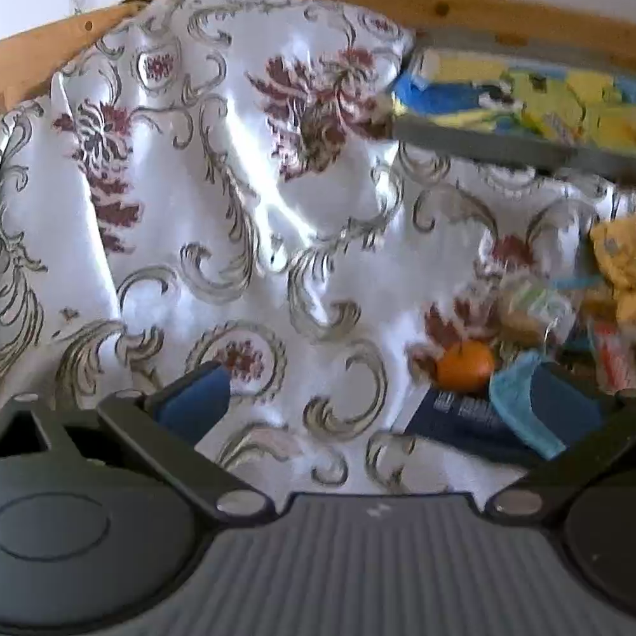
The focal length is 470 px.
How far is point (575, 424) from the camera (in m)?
0.10
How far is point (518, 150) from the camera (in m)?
0.43
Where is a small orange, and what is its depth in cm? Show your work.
Pixel: (466, 368)
Endpoints: (436, 366), (495, 366)
Span in pixels = 495 - 436 = 59 px
Real span ≈ 3.8 cm
Depth = focal length · real span / span in pixels = 470 · 3.8 / 59 = 30.3 cm
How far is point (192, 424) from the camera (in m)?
0.11
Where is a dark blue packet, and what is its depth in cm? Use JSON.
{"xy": [463, 422], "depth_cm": 27.1}
